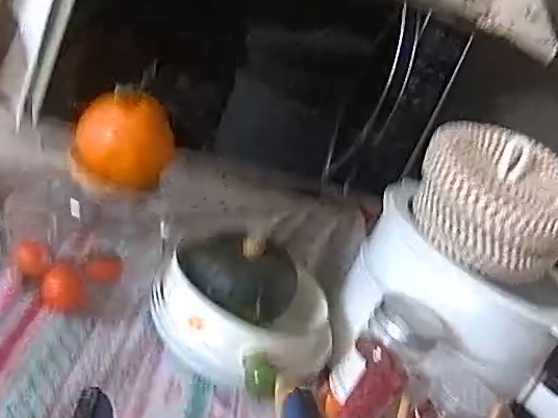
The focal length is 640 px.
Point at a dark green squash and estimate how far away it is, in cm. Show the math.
Pixel: (242, 272)
Endpoints: (189, 242), (292, 301)
Span in pixels = √((292 - 189)² + (301 - 242)²) = 119 px
Actual span ≈ 10.5 cm
Distance = focal length · actual span / span in pixels = 640 · 10.5 / 119 = 56.5 cm
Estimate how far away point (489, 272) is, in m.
0.515
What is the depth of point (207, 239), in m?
0.578
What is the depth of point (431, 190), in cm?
52.9
